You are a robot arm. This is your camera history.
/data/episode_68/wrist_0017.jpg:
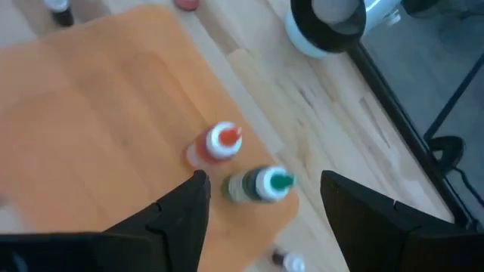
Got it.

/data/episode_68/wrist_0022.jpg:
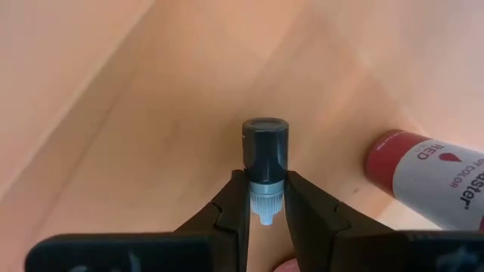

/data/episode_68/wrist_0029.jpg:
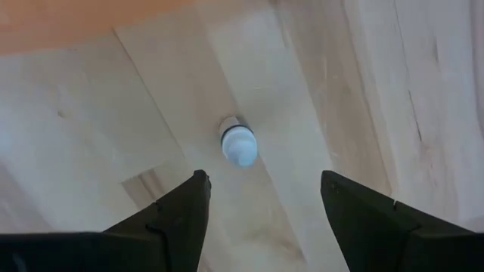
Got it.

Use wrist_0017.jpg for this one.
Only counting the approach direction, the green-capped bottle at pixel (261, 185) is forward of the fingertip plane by 0.09 m.
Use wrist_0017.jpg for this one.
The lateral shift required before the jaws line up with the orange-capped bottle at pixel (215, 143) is 0.03 m to the left.
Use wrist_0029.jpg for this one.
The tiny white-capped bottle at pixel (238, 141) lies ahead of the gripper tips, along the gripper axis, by 0.03 m.
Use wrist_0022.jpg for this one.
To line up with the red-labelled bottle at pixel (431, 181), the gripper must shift right.
